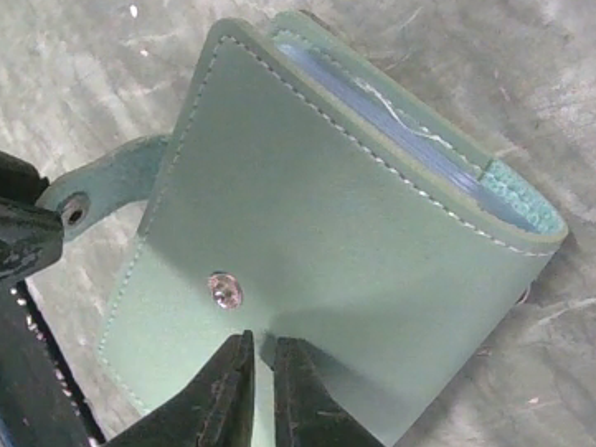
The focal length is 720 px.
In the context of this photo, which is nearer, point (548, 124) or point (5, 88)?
point (548, 124)

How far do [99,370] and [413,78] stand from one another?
16.1 centimetres

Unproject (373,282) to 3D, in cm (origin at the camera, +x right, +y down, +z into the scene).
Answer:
(1.4, 1.1, 13.3)

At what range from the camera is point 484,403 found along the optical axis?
0.505ft

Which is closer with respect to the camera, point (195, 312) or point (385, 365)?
point (385, 365)

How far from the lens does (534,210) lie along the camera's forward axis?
0.133 meters

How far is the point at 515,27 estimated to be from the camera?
131mm

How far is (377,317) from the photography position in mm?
136

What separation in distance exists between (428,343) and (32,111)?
0.161 m

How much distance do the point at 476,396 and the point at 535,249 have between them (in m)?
0.047

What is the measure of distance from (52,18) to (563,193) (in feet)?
0.518

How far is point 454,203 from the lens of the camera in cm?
12.0

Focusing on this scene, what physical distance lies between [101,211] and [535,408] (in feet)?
0.338

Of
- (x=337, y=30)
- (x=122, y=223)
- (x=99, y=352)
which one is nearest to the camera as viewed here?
(x=337, y=30)

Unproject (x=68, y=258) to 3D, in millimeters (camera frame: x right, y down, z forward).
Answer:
(-78, 12, 243)

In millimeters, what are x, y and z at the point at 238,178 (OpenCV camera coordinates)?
(-12, -9, 141)

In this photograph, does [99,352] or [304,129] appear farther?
[99,352]

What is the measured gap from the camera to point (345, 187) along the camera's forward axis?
0.128m

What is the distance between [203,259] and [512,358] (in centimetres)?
6.8

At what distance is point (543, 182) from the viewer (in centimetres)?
13.5

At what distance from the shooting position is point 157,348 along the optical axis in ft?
0.564

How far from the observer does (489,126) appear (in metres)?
0.139

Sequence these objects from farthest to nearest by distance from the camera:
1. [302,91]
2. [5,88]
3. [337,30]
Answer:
1. [5,88]
2. [337,30]
3. [302,91]
